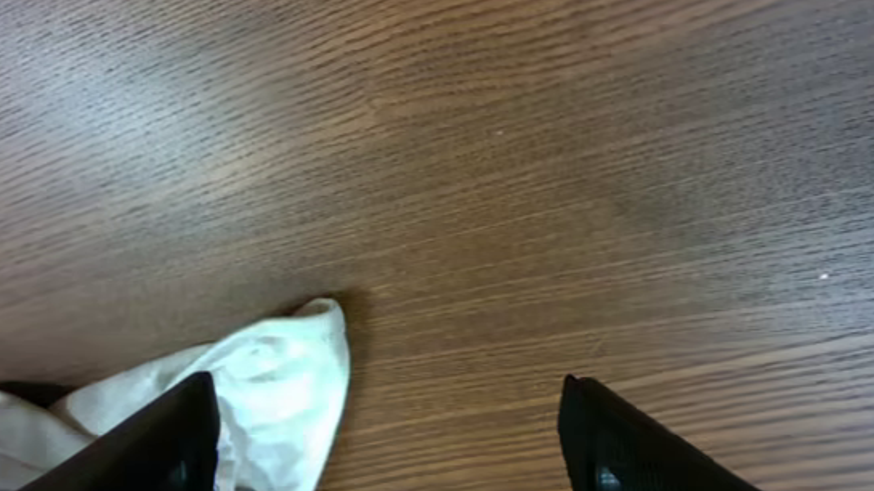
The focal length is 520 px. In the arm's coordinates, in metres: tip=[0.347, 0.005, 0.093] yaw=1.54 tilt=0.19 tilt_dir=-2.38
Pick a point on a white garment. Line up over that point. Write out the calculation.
White garment: pixel (275, 365)
Spot straight below the gripper: (440, 220)
Offset right in the image ≈ -0.065 m
Offset up in the image ≈ -0.062 m
Image right, in the arm's axes = (cos(yaw), sin(yaw)) = (cos(1.54), sin(1.54)) = (0.031, 1.000)
Image up, in the arm's axes = (-sin(yaw), cos(yaw)) = (-1.000, 0.031)
Move = offset right * image right + offset up * image up = -0.065 * (0.031, 1.000) + (-0.062) * (-1.000, 0.031) = (0.060, -0.067) m
Target = tip + move = (0.347, 0.005) + (0.060, -0.067) = (0.407, -0.062) m
Distance to move = sqrt(0.060^2 + (-0.067)^2) = 0.090 m
Lined up to begin with (within 0.02 m)? 0.090 >= 0.02, so no
